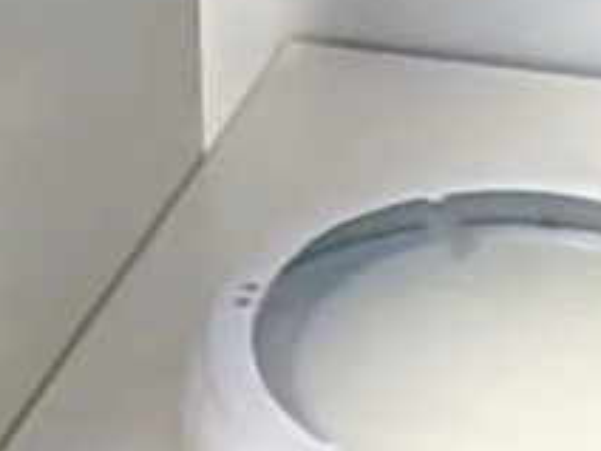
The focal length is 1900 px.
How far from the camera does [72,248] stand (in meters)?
0.622

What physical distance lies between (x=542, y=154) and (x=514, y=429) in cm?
18.5

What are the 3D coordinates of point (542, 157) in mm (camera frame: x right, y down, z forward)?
(95, -27, 751)

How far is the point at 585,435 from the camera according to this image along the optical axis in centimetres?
58.9

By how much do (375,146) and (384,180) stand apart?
1.7 cm

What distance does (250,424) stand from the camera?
1.778ft

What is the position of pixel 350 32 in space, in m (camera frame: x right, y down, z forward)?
(0.021, -0.082, 0.812)

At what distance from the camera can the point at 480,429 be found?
594 mm

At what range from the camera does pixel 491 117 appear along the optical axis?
77.3 cm

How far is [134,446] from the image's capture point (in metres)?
0.583

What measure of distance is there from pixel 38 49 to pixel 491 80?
27.4cm

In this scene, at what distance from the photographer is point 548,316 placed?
0.645m

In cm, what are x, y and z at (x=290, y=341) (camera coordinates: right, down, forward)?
(-0.3, 3.9, 63.2)

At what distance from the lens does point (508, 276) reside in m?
0.663

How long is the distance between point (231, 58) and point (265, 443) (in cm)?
34.9

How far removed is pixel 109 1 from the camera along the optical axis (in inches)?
24.25
